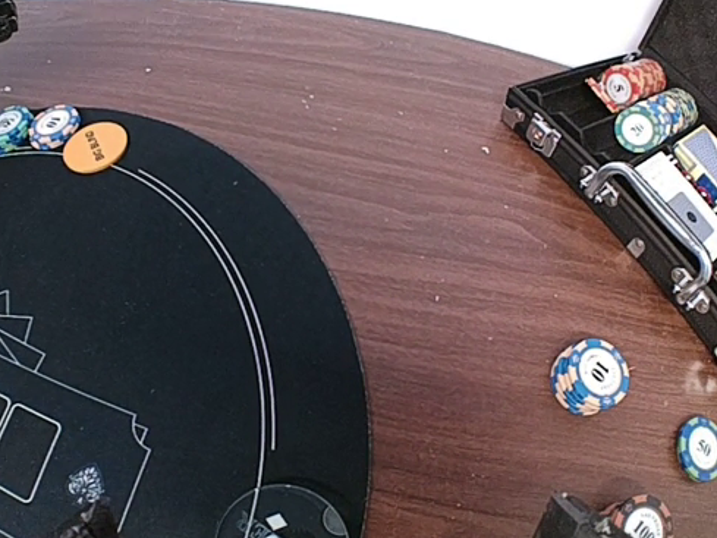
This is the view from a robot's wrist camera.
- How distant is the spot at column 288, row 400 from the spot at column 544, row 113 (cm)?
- I get 26.3 centimeters.
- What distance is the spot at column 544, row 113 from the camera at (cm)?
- Roughly 33.2 centimeters.
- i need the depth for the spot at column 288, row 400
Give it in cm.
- About 23.6 centimeters.
